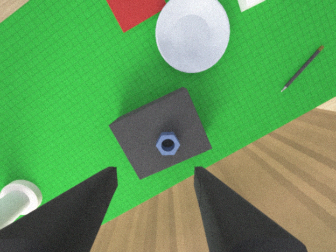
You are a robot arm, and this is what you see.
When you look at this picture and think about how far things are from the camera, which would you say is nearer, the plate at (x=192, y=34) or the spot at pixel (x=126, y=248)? The plate at (x=192, y=34)
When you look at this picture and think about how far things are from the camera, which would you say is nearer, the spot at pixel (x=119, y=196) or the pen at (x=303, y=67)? The pen at (x=303, y=67)
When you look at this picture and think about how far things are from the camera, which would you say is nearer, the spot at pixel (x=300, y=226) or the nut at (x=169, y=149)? The nut at (x=169, y=149)
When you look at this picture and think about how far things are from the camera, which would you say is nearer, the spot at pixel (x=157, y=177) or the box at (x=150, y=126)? The box at (x=150, y=126)
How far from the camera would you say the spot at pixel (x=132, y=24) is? 35.2 centimeters
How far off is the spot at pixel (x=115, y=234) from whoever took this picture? 79.9 centimeters
